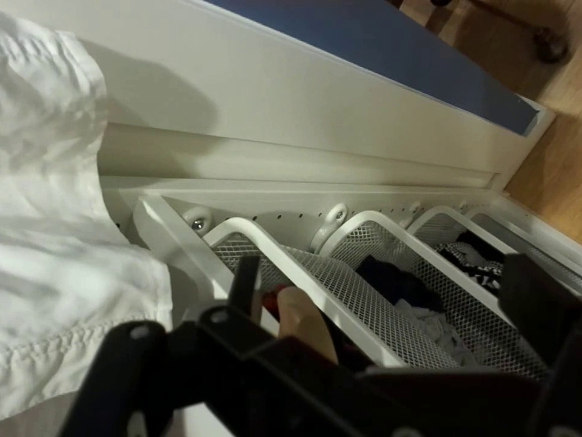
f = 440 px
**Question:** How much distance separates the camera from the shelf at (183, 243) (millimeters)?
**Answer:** ~267 mm

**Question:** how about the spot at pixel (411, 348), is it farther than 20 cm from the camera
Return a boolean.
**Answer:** True

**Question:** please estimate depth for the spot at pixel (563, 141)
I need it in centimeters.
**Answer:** ~96.9 cm

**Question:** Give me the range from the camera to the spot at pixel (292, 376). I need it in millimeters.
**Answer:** ~83 mm

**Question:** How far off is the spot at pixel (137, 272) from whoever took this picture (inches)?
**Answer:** ~7.9 in

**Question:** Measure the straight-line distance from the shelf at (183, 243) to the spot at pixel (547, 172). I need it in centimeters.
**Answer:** ~97.1 cm

